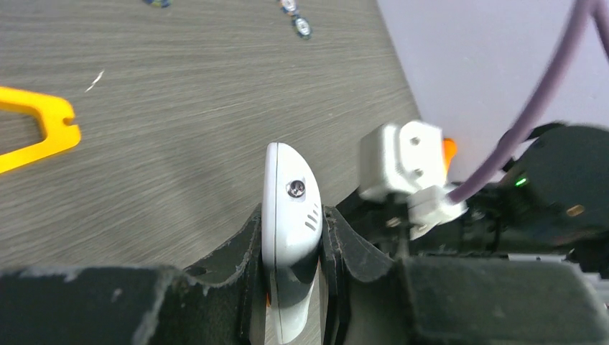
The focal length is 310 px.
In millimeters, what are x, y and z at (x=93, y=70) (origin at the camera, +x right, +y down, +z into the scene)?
(-170, -82, 247)

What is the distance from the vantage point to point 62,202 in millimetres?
211

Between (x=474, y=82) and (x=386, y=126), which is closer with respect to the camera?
(x=386, y=126)

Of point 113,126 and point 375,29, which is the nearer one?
point 113,126

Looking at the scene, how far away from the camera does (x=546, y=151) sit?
0.167 meters

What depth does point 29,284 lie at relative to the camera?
32 millimetres

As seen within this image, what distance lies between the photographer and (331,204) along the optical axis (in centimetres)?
42.3

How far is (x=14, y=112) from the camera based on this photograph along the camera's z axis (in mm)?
204

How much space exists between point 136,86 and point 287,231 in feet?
0.790

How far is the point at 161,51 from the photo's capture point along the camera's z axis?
29.6 cm

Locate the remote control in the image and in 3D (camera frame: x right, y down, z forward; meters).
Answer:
[287,190], at (-0.006, 0.006, 0.102)

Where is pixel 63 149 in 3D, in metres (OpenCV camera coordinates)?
(-0.162, -0.016, 0.206)

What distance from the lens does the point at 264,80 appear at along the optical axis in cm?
38.9

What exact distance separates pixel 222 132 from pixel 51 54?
147 millimetres

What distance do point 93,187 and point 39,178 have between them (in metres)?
0.031

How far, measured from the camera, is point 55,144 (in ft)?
0.669

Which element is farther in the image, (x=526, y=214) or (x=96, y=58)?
(x=96, y=58)

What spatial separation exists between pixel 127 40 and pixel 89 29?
0.029 meters
